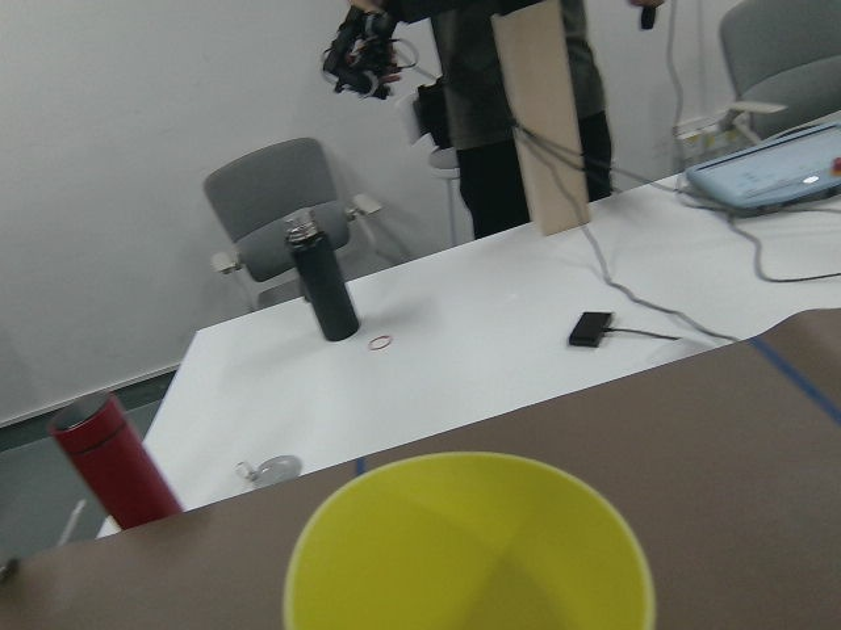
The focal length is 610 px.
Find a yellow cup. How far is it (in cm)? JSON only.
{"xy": [448, 541], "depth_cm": 17.0}
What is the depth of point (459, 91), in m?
1.15
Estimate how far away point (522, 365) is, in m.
0.80
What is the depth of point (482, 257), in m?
1.09
